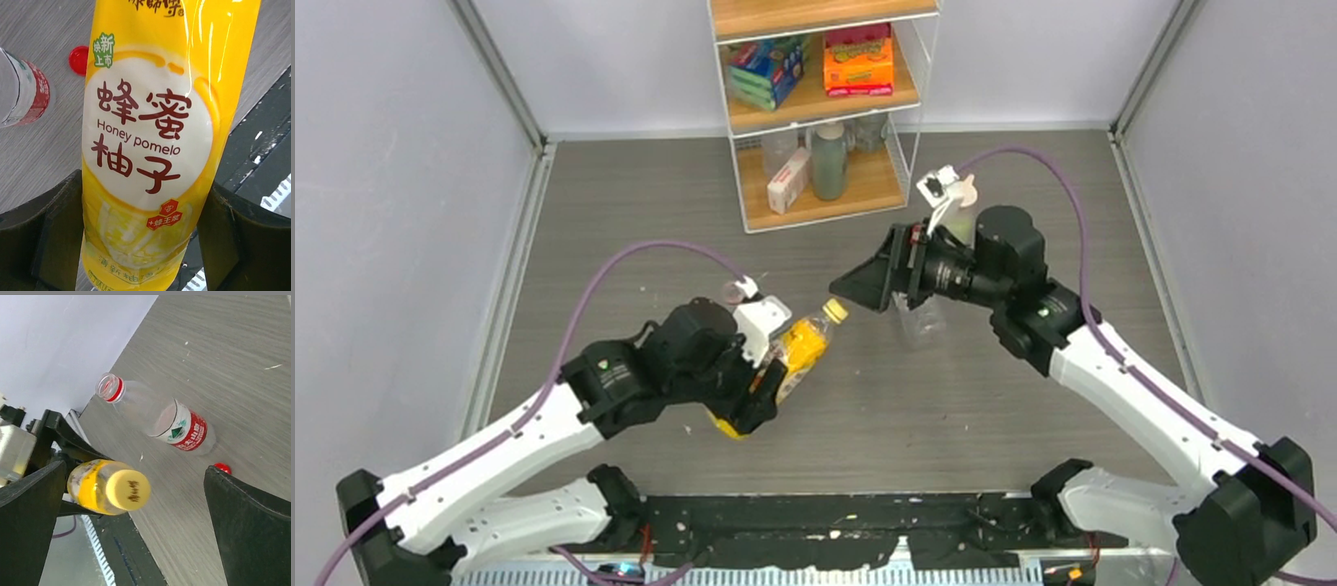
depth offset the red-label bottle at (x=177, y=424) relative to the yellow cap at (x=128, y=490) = 0.148 meters
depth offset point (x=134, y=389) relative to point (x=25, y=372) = -0.383 meters
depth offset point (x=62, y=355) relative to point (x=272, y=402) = 0.325 meters
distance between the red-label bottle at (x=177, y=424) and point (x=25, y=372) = 0.546 meters
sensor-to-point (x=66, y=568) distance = 0.569 meters
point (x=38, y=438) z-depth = 0.249 meters
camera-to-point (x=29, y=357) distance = 0.647 meters
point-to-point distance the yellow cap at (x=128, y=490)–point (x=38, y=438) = 0.133 meters
